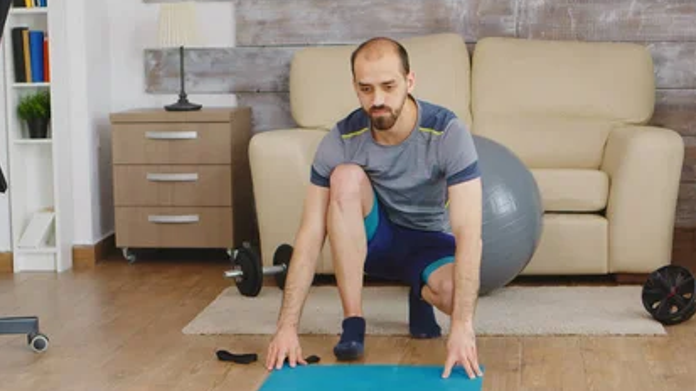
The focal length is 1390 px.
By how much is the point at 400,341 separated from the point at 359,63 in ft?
3.33

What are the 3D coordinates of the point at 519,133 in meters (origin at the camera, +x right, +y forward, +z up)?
(0.70, 5.67, 0.25)

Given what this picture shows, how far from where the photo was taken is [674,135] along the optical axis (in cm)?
517

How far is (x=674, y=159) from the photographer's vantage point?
512 cm

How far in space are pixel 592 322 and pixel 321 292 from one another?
110cm

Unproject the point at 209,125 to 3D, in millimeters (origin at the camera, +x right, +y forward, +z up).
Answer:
(-568, 5744, 287)

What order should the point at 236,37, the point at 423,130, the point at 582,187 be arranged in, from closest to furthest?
the point at 423,130, the point at 582,187, the point at 236,37

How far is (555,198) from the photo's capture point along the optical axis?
520 cm

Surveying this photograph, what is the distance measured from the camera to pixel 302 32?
6.14 m

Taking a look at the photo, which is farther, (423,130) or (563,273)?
(563,273)

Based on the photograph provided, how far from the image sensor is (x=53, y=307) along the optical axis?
4.96m

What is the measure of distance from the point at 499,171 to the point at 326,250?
95 cm

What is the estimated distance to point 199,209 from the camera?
18.9ft

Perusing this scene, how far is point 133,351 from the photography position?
4193 mm

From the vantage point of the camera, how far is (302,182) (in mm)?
5217

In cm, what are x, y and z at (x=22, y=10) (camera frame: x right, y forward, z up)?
(-132, 570, 75)

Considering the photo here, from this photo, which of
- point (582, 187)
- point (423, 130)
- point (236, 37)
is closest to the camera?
point (423, 130)

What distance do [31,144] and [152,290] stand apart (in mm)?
1024

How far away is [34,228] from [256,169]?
1134mm

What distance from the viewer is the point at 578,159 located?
5.62 meters

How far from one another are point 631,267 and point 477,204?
1.68 meters

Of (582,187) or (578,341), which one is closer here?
(578,341)
